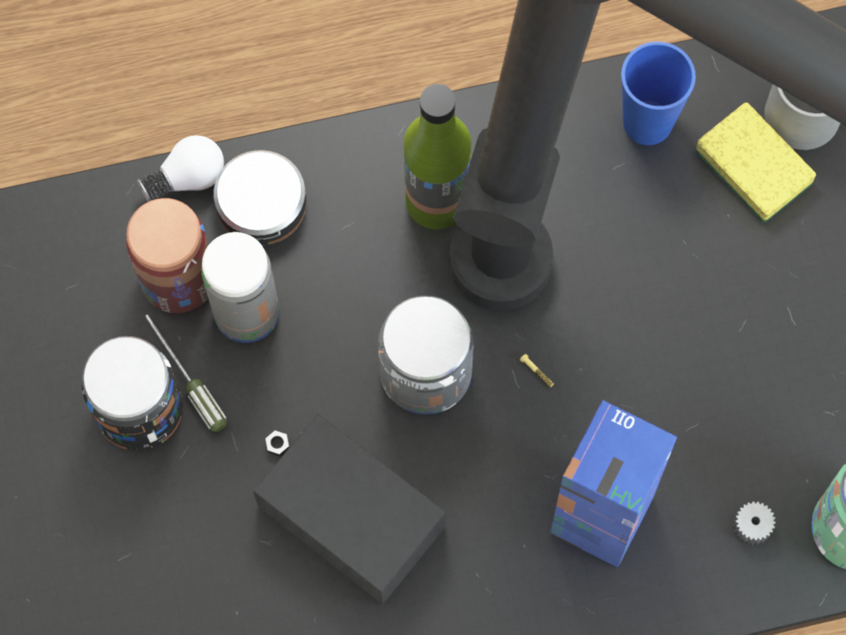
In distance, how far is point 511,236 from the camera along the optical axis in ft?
6.22

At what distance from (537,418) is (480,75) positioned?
3.936 feet

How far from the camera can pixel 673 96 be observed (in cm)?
210.0

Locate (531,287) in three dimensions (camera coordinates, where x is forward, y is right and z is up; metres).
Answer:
(2.044, 0.100, 0.027)

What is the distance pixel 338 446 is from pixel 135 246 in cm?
25.0

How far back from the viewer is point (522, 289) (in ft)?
6.70

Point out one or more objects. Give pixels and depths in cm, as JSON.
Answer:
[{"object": "jar", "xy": [168, 255], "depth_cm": 195.8}, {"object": "bolt", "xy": [536, 370], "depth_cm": 204.8}]

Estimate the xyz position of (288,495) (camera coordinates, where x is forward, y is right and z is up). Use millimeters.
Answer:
(1959, -118, -156)

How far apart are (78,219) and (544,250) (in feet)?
1.45

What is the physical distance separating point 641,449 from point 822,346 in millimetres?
322

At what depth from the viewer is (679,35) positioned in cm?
317.6

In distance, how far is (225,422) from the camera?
2.03 m

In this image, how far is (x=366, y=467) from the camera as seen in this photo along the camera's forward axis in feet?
6.45

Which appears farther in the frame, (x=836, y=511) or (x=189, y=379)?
(x=189, y=379)

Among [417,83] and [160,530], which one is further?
[417,83]

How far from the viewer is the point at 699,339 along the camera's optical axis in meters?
2.06

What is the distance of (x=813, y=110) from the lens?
2130mm

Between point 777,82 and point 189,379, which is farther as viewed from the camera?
point 189,379
